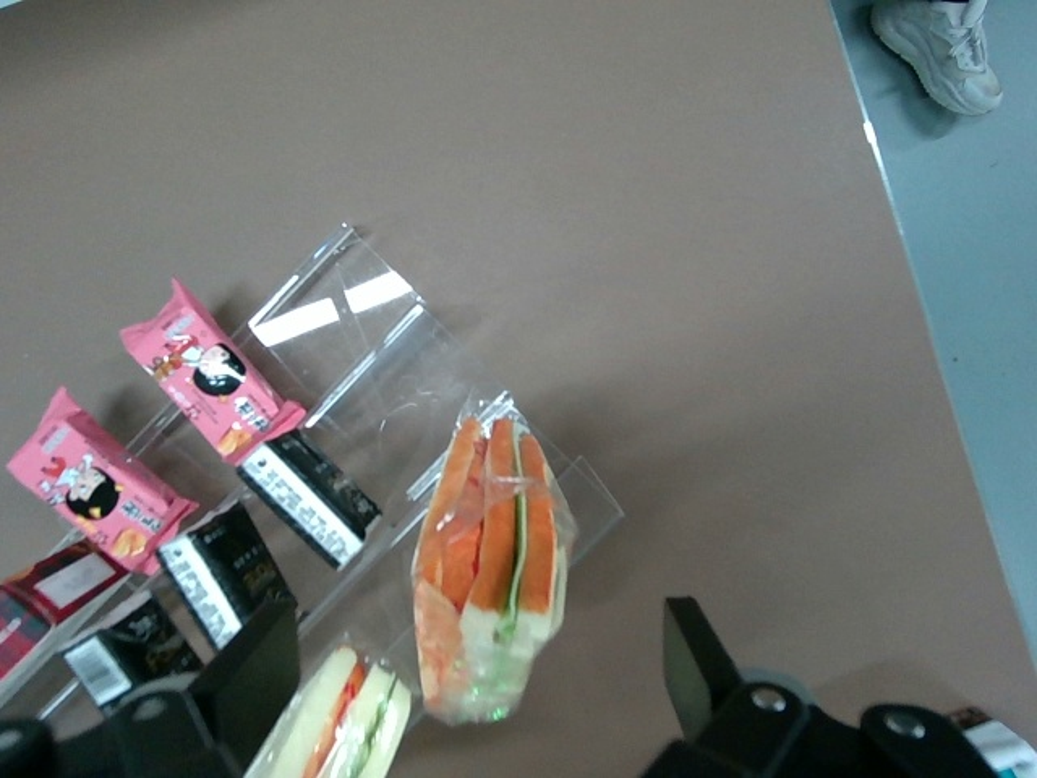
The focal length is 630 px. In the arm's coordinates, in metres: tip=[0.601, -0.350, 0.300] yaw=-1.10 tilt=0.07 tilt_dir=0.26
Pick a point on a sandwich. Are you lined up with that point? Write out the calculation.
Sandwich: pixel (495, 566)
Where the gripper would land: (498, 515)
Error right in the picture: about -0.001 m
Error up in the picture: about -0.014 m
Picture right, in the arm's axes = (cos(yaw), sin(yaw)) = (cos(-1.10), sin(-1.10)) = (0.454, -0.891)
Picture up, in the arm's axes = (-sin(yaw), cos(yaw)) = (0.891, 0.454)
Move = error right * picture right + error up * picture up = -0.001 * (0.454, -0.891) + (-0.014) * (0.891, 0.454) = (-0.013, -0.005) m
New position = tip + move = (0.601, -0.350) + (-0.013, -0.005) = (0.588, -0.355) m
Length of the move = sqrt((-0.013)^2 + (-0.005)^2) = 0.014 m
Lined up (within 0.02 m)? 0.014 < 0.02, so yes
